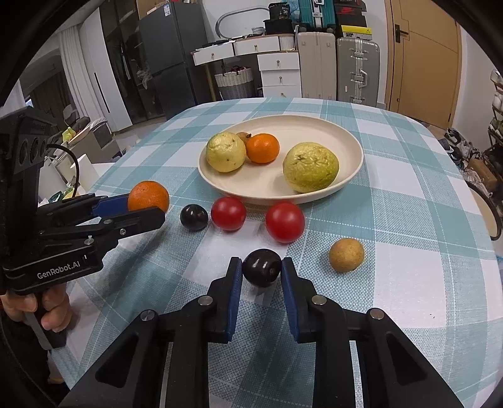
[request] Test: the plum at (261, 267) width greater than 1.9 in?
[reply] no
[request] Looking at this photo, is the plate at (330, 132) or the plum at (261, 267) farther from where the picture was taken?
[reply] the plate
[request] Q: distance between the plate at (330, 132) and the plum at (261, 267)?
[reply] 8.9 in
